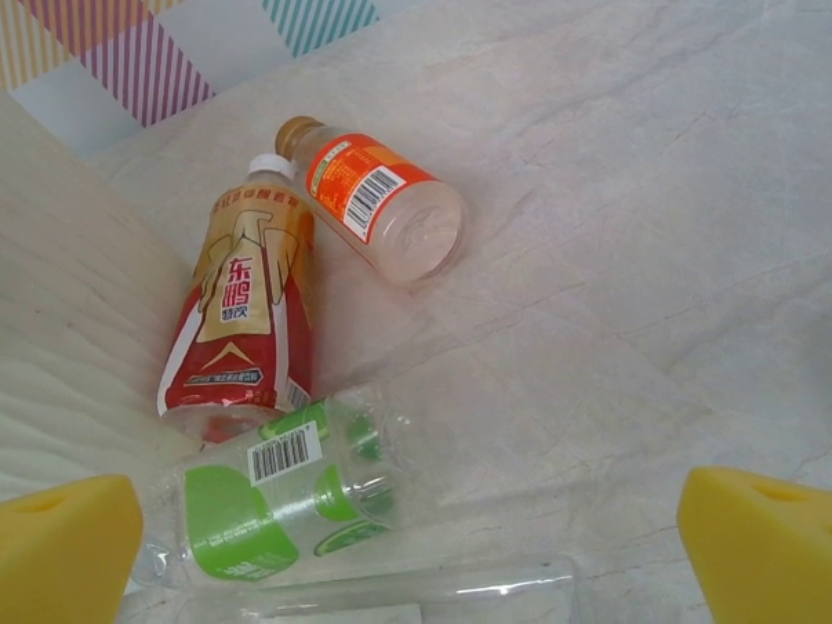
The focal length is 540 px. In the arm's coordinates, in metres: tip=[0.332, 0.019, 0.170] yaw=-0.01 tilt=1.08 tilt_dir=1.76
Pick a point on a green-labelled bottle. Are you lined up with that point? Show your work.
Green-labelled bottle: pixel (260, 515)
Where the gripper would land if it went straight down: (541, 585)
Error right in the picture ≈ -0.100 m
Error up in the picture ≈ 0.024 m
Picture right, in the arm's axes = (cos(yaw), sin(yaw)) = (cos(-0.01), sin(-0.01)) = (1.000, -0.010)
Picture up, in the arm's axes = (-sin(yaw), cos(yaw)) = (0.010, 1.000)
Move = error right × picture right + error up × picture up = -0.100 × (1.000, -0.010) + 0.024 × (0.010, 1.000) = (-0.100, 0.025) m
New position = tip + move = (0.332, 0.019) + (-0.100, 0.025) = (0.232, 0.044) m
Distance to move = √((-0.100)² + 0.025²) = 0.103 m
Lined up (within 0.02 m)? 0.103 ≥ 0.02, so no
